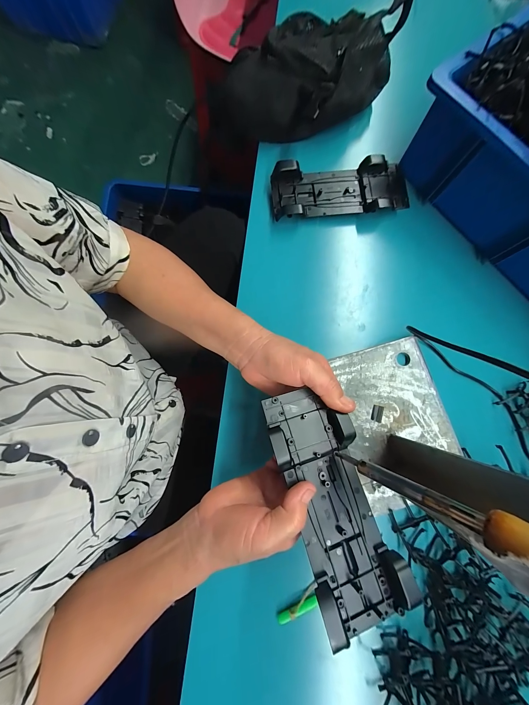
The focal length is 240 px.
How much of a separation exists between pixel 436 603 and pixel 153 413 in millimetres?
381

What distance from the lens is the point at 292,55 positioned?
30.4 cm

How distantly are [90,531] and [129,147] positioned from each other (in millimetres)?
1613

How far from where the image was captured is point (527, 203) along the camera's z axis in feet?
0.929

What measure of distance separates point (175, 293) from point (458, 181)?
399 mm

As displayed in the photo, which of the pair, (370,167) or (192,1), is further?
(192,1)

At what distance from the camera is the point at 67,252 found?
21.8cm

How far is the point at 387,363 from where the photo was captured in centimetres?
32.2

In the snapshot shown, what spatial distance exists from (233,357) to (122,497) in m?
0.173

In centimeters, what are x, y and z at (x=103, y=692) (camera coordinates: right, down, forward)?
(-45.0, 95.3, 67.3)

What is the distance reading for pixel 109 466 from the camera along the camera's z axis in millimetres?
206

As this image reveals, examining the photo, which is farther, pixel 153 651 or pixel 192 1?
pixel 153 651

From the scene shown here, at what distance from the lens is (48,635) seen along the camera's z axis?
21.3cm

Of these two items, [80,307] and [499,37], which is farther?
[499,37]

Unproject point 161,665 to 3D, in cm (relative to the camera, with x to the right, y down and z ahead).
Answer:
(-30.0, 91.3, 70.1)

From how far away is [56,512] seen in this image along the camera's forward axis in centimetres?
16.3

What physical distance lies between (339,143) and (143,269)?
41.4 cm

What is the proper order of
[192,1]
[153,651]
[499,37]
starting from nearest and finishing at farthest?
1. [499,37]
2. [192,1]
3. [153,651]

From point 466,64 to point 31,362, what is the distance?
1.760ft

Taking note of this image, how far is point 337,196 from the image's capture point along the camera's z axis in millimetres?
353

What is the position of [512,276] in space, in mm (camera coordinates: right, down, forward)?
(353, -109, 342)

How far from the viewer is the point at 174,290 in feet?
0.881

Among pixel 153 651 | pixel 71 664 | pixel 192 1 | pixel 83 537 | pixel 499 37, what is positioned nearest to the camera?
pixel 83 537
